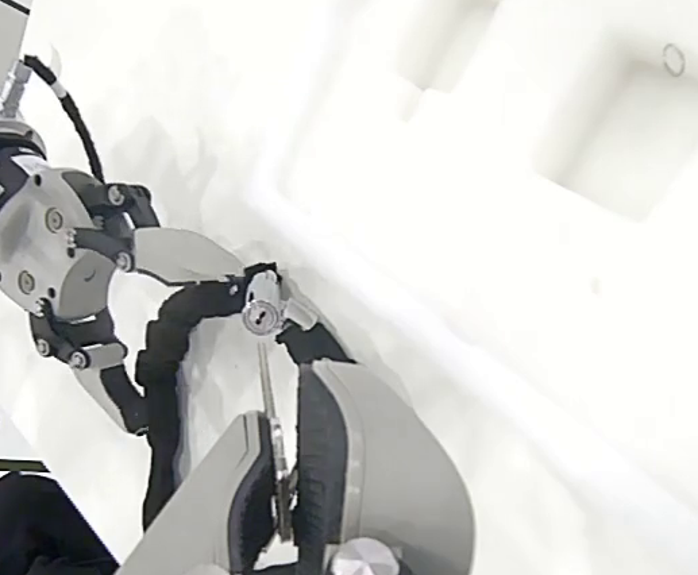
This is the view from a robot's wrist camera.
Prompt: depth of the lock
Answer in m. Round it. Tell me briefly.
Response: The lock has a depth from the camera of 0.34 m.

